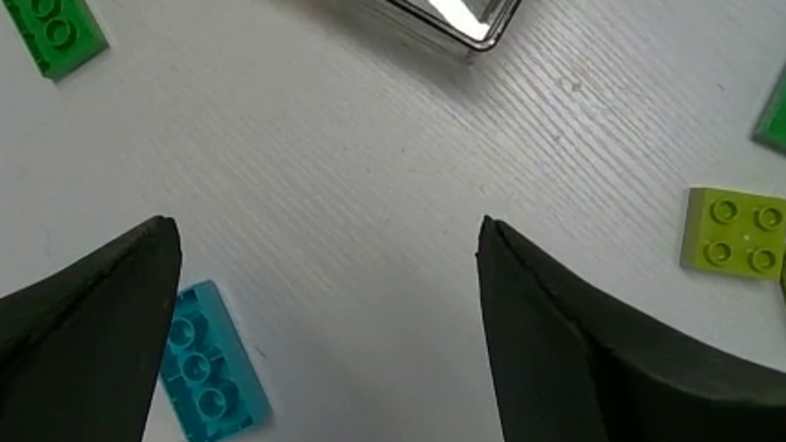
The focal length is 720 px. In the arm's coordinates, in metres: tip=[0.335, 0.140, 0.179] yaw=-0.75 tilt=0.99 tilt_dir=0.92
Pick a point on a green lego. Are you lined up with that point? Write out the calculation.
Green lego: at (45, 2)
Spot straight below the gripper: (399, 231)
Gap right in the image ≈ -0.167 m
Gap up in the image ≈ 0.106 m
Image right, in the arm's axes = (cos(yaw), sin(yaw)) = (cos(-0.75), sin(-0.75)) = (0.732, -0.682)
Image up, in the arm's axes = (-sin(yaw), cos(yaw)) = (0.682, 0.732)
Move = gap right * image right + gap up * image up = -0.167 * (0.732, -0.682) + 0.106 * (0.682, 0.732) = (-0.050, 0.191) m
New position = tip + move = (0.335, 0.140) + (-0.050, 0.191) = (0.285, 0.331) m
Length of the move = sqrt((-0.050)^2 + 0.191^2) = 0.197 m
Lined up (within 0.02 m)? 0.197 >= 0.02, so no
